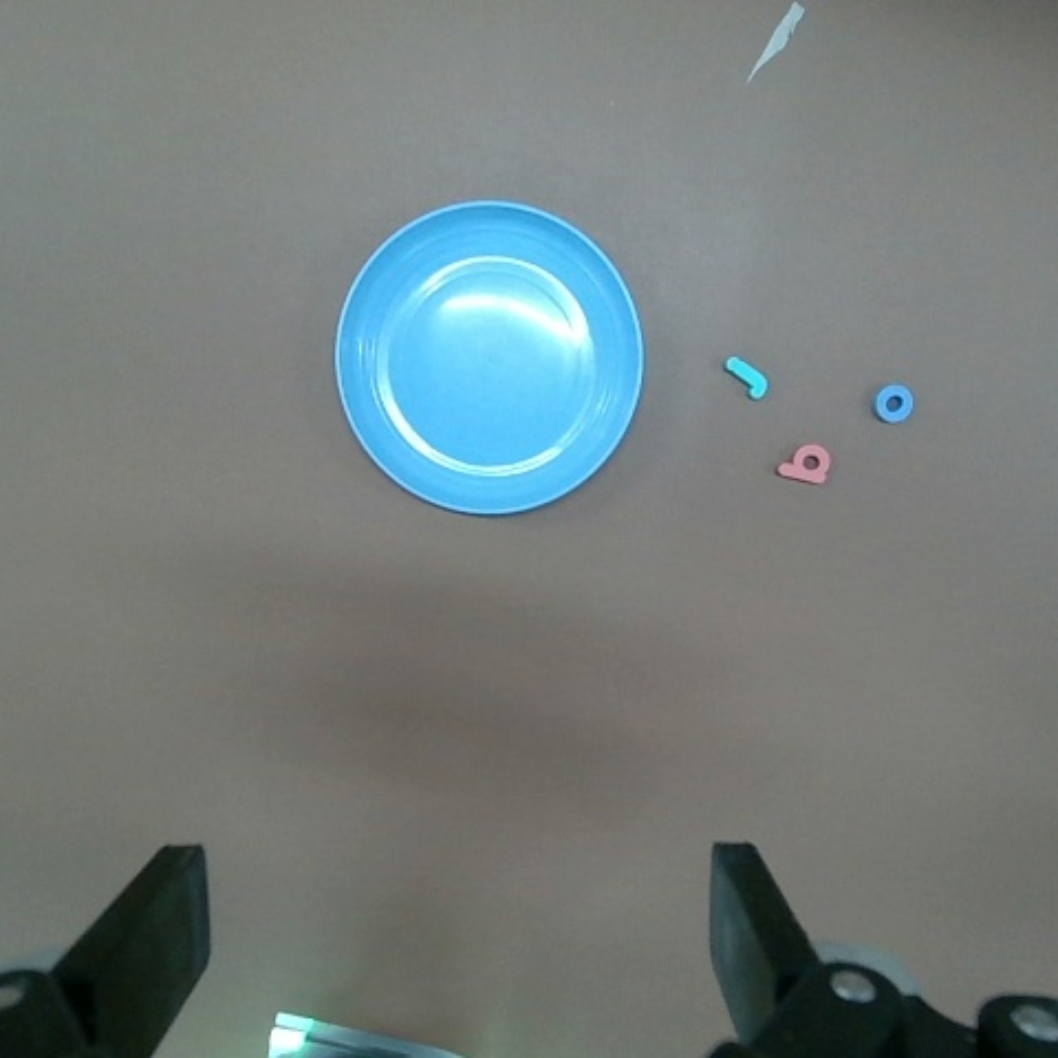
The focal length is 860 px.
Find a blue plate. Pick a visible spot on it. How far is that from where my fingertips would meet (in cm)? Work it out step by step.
Where the fingertips would meet: pixel (462, 861), depth ≈ 16.4 cm
Blue plate: pixel (492, 358), depth ≈ 56.5 cm
Forward = object depth − fingertip depth = 56.5 − 16.4 = 40.1 cm
Right of the fingertips ≈ -0.5 cm
Down from the fingertips ≈ -18.1 cm
Straight-line distance = √(forward² + right² + down²) = √(40.1² + (-0.5)² + (-18.1)²) = 44.0 cm
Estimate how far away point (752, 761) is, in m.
0.616
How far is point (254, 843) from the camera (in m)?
0.629
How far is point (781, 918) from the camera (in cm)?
12.1
